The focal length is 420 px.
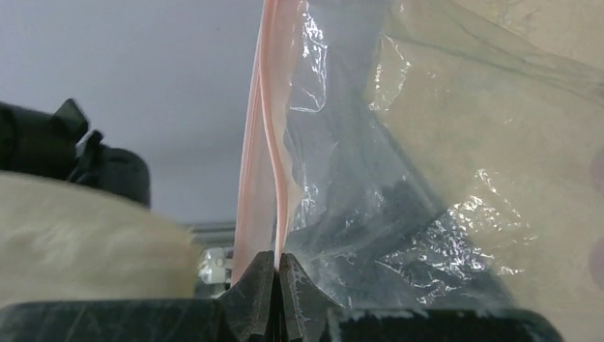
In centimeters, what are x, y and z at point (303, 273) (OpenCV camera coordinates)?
(0.0, 2.8, 11.7)

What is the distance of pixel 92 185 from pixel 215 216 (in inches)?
20.09

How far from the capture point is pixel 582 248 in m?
0.289

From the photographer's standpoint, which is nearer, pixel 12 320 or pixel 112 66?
pixel 12 320

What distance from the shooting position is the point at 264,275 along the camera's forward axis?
0.363ft

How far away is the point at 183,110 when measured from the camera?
2.010ft

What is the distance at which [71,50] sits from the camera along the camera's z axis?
511 mm

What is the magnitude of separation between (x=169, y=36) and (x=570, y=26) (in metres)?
0.438

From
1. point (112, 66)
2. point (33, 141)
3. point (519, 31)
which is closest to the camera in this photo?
point (33, 141)

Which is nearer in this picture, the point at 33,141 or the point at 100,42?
the point at 33,141

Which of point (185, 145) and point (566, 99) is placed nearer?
point (566, 99)

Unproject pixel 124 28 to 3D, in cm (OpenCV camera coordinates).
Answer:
(-22.5, -18.0, 51.0)

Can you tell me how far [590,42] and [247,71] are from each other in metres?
0.411

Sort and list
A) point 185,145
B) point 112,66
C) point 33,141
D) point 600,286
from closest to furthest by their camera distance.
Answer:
1. point 33,141
2. point 600,286
3. point 112,66
4. point 185,145

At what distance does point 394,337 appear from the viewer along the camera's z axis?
0.033 m

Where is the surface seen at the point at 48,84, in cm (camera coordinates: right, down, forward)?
(-33.4, -11.4, 53.0)

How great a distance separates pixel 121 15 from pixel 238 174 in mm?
320

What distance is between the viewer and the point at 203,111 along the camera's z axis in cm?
62.3

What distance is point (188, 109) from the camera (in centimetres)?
61.4

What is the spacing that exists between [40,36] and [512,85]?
1.713 ft

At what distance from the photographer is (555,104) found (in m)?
0.323

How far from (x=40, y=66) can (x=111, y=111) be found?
0.106 metres

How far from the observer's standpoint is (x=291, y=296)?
0.097 meters
